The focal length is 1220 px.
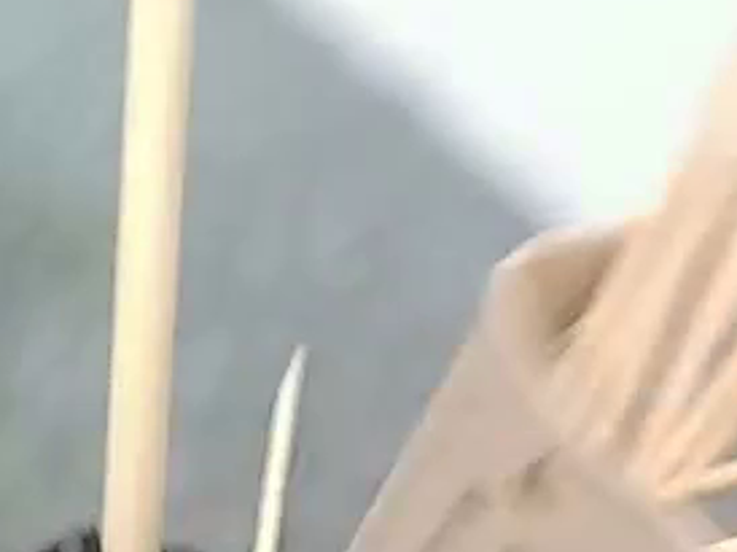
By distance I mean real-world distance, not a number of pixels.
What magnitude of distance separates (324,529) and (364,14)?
27.3 cm

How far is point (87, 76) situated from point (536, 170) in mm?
199

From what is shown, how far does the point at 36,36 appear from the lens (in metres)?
0.532

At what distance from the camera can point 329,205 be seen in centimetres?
51.7

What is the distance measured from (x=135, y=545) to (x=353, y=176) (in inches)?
16.41

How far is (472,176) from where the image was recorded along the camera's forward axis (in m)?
0.565

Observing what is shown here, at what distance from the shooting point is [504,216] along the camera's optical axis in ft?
1.825

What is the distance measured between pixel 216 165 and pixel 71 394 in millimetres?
147

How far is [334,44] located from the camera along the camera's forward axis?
1.921 feet

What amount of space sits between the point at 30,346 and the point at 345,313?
128 millimetres

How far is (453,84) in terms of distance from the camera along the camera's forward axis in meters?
0.562

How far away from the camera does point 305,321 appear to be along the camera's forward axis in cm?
46.3

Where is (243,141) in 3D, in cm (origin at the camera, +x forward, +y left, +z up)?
(52.7, 5.3, 5.8)

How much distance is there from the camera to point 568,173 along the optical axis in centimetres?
54.3

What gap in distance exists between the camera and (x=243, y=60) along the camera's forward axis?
564 mm

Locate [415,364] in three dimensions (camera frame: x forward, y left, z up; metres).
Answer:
(0.470, -0.018, -0.034)

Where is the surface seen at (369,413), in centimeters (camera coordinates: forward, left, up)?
(43.8, -0.1, -4.9)

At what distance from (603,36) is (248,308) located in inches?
7.20
